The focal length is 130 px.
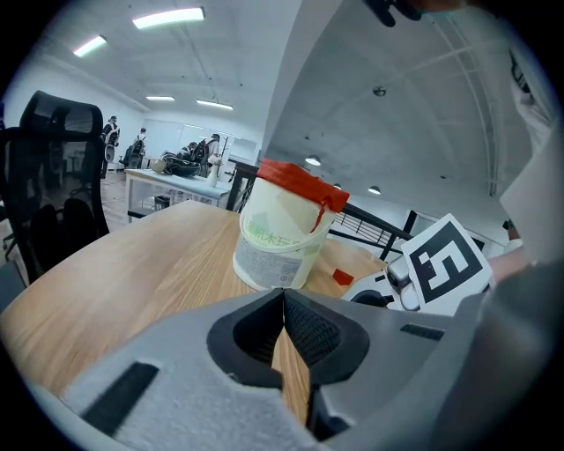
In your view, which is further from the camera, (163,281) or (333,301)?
(163,281)

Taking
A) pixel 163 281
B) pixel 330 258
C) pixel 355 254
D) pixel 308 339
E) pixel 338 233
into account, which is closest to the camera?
pixel 308 339

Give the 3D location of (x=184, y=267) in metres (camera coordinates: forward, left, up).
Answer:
(0.211, 0.181, -0.083)

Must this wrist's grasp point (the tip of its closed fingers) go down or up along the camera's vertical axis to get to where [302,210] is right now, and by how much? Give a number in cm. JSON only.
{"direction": "up", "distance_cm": 7.1}

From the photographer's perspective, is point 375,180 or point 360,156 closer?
point 360,156

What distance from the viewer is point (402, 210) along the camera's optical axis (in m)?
4.424

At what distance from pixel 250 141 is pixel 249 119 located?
823mm

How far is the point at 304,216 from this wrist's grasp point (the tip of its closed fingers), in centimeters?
10.6

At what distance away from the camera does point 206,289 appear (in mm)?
190

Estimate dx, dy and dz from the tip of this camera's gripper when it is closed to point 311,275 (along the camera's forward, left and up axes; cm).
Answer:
(23.5, -7.6, -9.0)

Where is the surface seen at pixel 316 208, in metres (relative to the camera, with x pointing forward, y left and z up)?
(0.189, -0.052, 0.022)

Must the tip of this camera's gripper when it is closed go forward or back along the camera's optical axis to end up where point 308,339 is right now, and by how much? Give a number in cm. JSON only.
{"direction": "back", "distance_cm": 4.4}

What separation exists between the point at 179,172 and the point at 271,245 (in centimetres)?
152.7

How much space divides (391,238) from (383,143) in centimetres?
364.7

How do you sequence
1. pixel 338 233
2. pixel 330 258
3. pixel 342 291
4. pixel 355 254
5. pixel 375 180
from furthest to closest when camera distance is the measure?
pixel 375 180, pixel 338 233, pixel 355 254, pixel 330 258, pixel 342 291

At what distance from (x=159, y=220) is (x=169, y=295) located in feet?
0.933

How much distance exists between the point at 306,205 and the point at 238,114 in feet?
17.975

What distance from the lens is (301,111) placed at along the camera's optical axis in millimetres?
3167

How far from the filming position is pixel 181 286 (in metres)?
0.171

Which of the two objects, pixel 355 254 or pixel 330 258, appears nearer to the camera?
pixel 330 258

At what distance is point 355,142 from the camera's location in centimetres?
363.2

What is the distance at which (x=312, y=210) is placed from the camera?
0.620 feet

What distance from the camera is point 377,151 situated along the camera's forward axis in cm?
355.2

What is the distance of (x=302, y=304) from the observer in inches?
3.08

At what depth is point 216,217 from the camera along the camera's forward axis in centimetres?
51.5

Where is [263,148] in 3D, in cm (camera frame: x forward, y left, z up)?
(429.2, 62.9, 263.3)

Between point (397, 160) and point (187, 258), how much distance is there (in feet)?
18.459
